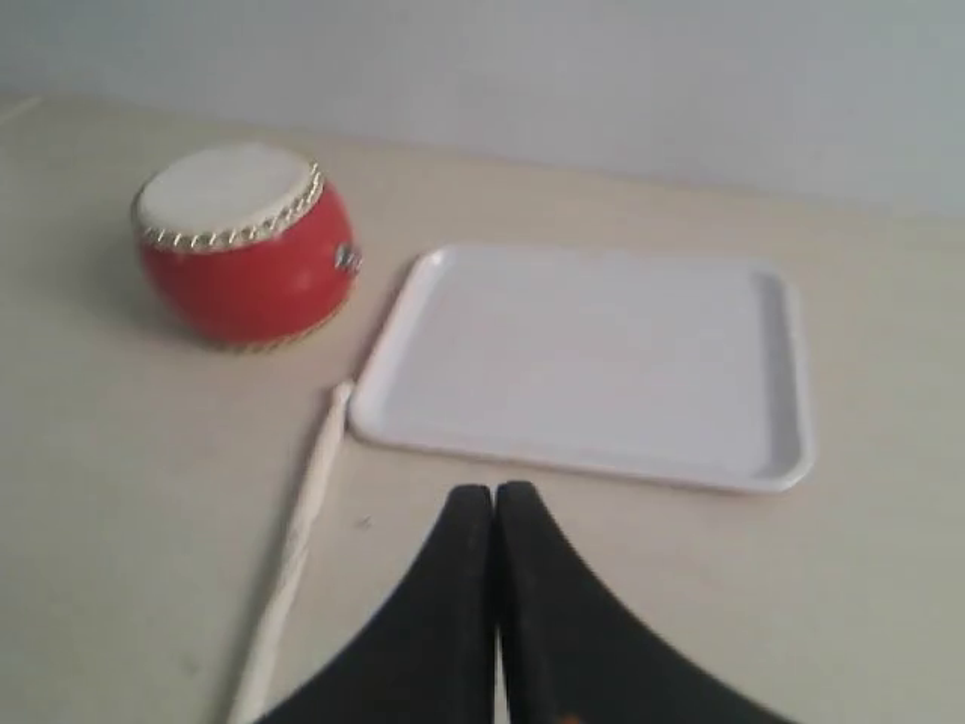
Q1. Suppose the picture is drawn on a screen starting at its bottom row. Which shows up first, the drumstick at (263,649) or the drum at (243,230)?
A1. the drumstick

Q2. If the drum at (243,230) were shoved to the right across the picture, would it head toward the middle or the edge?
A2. the middle

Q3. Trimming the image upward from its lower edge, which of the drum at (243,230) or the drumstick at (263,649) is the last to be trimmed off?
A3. the drum

